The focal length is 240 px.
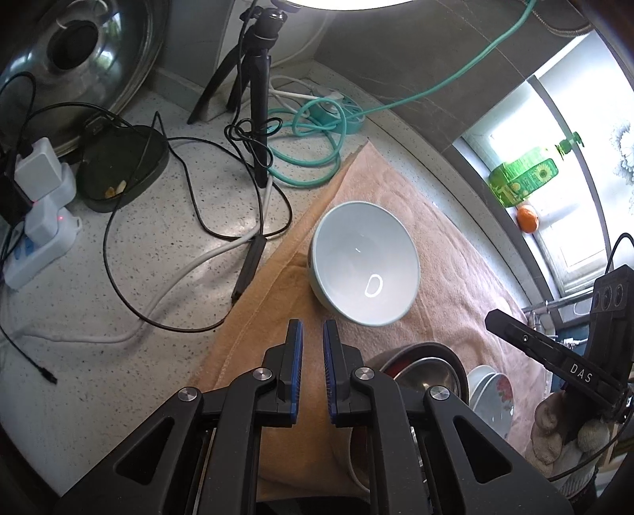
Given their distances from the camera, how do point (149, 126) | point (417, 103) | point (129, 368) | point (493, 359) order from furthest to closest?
1. point (417, 103)
2. point (493, 359)
3. point (149, 126)
4. point (129, 368)

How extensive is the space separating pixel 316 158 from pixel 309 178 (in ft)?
0.157

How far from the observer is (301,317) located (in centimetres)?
22.0

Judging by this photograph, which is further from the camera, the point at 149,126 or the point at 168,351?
the point at 149,126

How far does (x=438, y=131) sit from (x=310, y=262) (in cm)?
44.7

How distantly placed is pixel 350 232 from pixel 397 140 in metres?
0.376

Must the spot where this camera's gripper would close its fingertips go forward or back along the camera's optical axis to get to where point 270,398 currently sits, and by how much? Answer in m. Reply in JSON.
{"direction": "back", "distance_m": 0.059}

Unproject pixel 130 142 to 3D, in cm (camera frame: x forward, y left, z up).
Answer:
(21.8, 23.2, 15.5)

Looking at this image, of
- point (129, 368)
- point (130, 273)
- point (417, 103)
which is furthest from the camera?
point (417, 103)

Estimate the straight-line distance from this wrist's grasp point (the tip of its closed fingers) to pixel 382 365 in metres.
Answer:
0.069

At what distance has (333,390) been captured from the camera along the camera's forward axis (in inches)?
2.83

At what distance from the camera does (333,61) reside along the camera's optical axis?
39.0 centimetres

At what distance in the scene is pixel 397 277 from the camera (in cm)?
22.3

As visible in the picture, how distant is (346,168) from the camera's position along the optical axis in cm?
30.3

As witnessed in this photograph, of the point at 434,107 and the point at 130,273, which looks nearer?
the point at 130,273

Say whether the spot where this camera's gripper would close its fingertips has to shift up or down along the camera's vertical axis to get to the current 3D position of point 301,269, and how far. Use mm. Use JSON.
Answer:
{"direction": "up", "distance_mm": 29}

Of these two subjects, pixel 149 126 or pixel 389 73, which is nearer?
pixel 149 126

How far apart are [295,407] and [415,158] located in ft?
1.787

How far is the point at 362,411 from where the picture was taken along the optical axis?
64 mm

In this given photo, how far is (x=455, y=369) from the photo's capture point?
0.589 ft

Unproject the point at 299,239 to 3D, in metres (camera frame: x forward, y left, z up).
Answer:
(0.239, 0.013, 0.023)

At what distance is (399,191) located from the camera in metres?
0.341

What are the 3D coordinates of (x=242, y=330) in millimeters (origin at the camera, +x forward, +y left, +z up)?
(192, 58, -56)

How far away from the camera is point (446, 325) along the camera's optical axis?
28.8cm

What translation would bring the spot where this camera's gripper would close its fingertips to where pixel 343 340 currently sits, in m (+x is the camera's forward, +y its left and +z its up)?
(0.099, -0.031, -0.041)

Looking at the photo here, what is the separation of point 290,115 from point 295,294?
0.312 m

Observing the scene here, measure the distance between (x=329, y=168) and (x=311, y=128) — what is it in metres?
0.068
